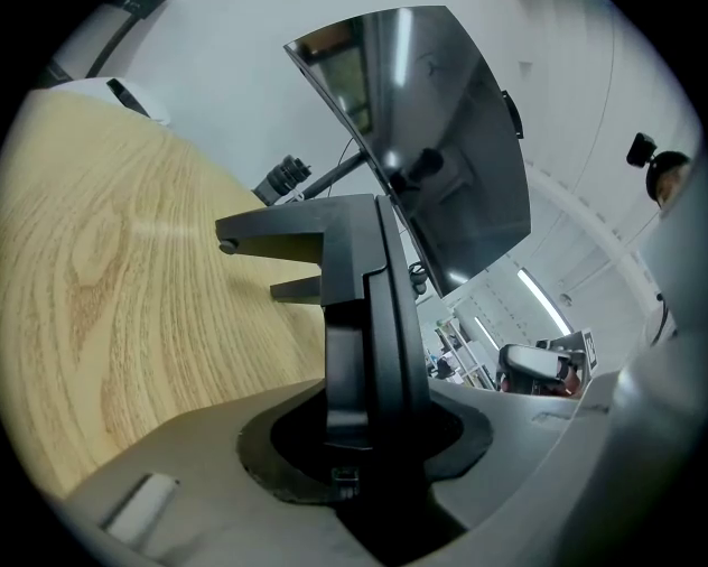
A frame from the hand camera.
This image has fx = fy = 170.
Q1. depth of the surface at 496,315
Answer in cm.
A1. Depth: 280.7 cm.

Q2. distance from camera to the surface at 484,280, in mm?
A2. Depth: 3078 mm.

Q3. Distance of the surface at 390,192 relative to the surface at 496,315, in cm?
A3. Just about 373.4 cm.

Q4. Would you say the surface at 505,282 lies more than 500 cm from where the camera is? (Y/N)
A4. N.

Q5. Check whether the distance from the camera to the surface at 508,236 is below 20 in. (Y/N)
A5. N.

